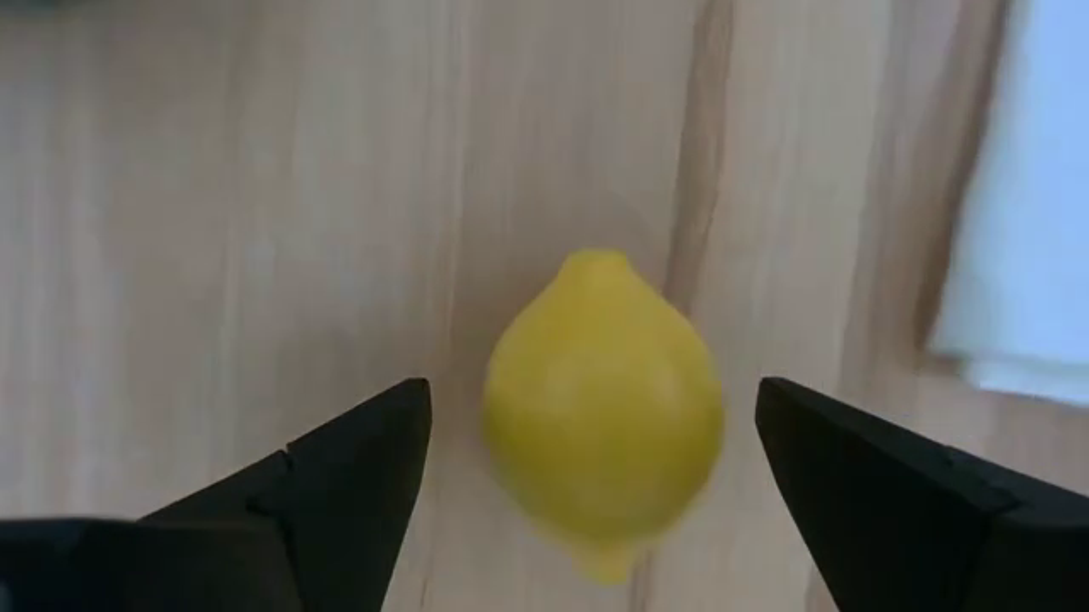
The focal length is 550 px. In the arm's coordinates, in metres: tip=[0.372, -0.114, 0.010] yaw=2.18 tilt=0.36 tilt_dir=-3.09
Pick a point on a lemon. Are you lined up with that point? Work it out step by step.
Lemon: pixel (603, 390)
Going straight down, the gripper lands at: (599, 407)
Offset right in the image: about -0.006 m
Offset up in the image: about 0.008 m
Image right, in the arm's axes = (cos(yaw), sin(yaw)) = (cos(2.18), sin(2.18)) = (-0.572, 0.820)
Image up, in the arm's axes = (-sin(yaw), cos(yaw)) = (-0.820, -0.572)
Move = offset right * image right + offset up * image up = -0.006 * (-0.572, 0.820) + 0.008 * (-0.820, -0.572) = (-0.003, -0.009) m
Target = tip + move = (0.372, -0.114) + (-0.003, -0.009) = (0.369, -0.123) m
Distance to move = sqrt((-0.003)^2 + (-0.009)^2) = 0.009 m
Lined up (within 0.02 m)? 0.009 < 0.02, so yes
